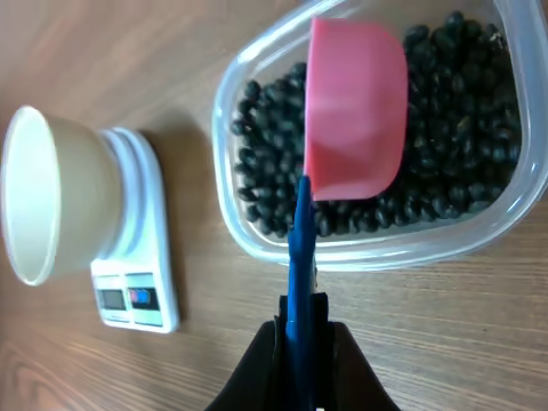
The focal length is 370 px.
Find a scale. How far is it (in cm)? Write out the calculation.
Position in the image: (131, 268)
Edges: (114, 128), (139, 329)
Size in pixels = √((139 - 114)² + (329 - 128)²) = 203 px
Actual size ≈ 21.4 cm
Distance from the camera = focal length × actual size / size in pixels = 370 × 21.4 / 203 = 39.0 cm
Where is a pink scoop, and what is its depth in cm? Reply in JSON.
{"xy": [357, 62], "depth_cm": 12.2}
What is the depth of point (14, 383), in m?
0.777
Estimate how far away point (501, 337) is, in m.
0.187
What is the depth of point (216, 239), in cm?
33.3
